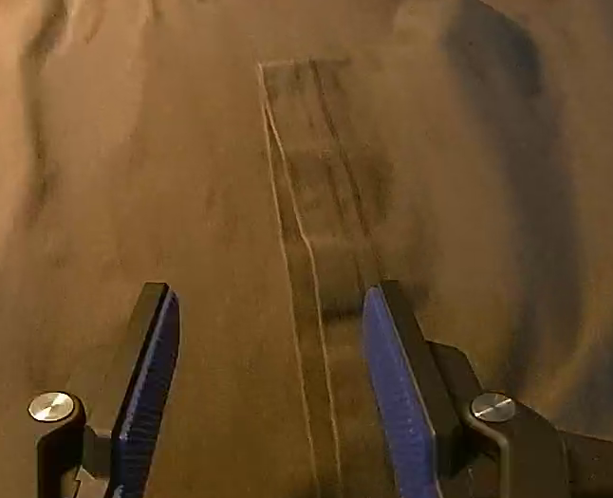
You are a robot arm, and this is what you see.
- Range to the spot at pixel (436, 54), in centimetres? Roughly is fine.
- 18 centimetres.
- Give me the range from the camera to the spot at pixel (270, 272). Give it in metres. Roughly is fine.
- 0.17 metres.
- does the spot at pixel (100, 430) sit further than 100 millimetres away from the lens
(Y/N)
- N.
